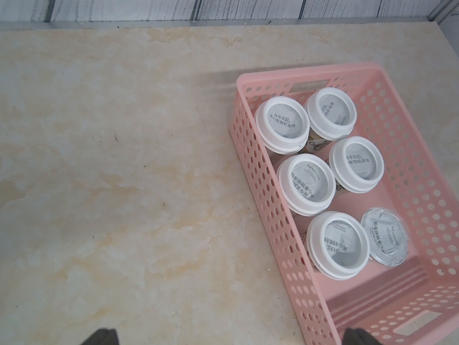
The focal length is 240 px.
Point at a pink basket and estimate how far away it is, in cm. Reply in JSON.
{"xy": [411, 301], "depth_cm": 32.6}
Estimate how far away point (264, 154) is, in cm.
27.0
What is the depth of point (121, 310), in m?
0.26
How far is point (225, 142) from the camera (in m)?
0.35
